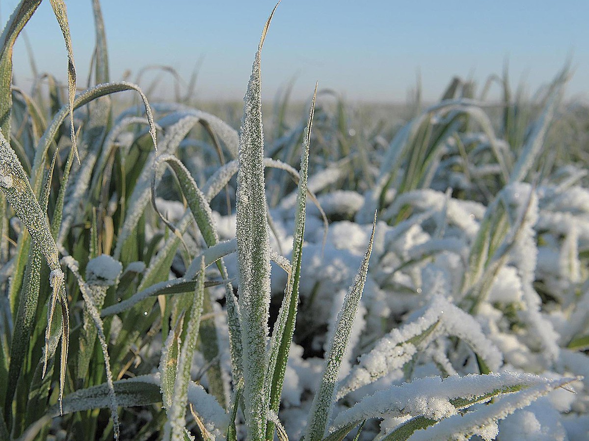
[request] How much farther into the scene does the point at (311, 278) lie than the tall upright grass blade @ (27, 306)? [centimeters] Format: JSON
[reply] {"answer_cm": 17.1}
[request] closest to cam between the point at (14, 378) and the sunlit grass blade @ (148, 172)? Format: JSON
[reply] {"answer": "point at (14, 378)"}
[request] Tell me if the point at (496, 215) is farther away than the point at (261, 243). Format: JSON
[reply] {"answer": true}
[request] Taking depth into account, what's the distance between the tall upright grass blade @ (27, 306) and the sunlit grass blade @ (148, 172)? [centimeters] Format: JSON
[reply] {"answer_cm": 10.0}
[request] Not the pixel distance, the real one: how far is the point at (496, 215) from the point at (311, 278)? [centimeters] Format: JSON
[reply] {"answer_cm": 12.9}
